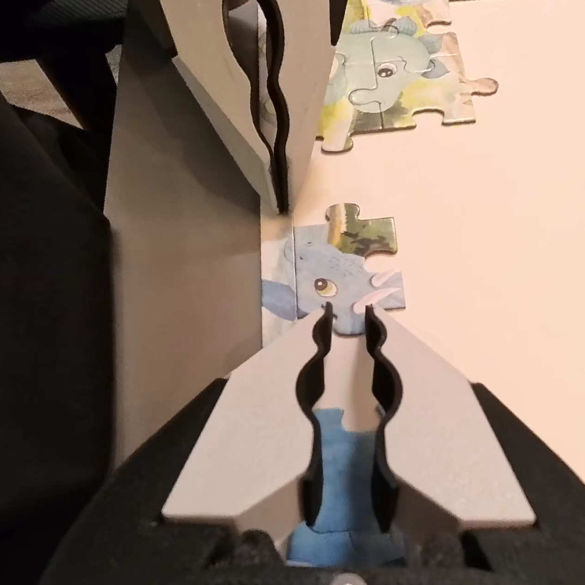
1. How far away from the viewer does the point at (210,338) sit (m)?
0.166 m
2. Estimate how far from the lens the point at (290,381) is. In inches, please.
3.6 in
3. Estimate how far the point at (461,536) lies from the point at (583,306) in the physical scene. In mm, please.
135 mm
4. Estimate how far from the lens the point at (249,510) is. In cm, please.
6.2 cm
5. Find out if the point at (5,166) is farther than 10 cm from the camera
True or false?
True
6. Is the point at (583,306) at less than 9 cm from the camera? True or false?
False
